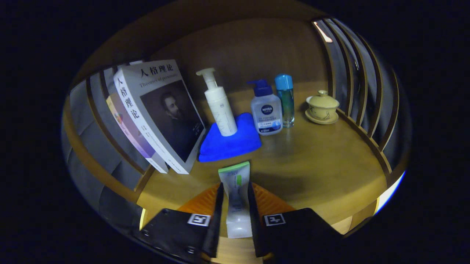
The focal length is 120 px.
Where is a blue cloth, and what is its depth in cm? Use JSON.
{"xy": [221, 147], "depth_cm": 23.7}
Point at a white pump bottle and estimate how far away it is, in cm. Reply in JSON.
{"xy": [216, 96], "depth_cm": 22.9}
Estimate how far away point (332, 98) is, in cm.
20.4
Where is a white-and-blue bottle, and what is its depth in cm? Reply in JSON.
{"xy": [266, 108], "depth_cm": 21.6}
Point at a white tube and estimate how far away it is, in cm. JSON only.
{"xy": [234, 174], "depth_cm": 18.6}
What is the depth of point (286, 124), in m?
0.261
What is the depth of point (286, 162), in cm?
19.1
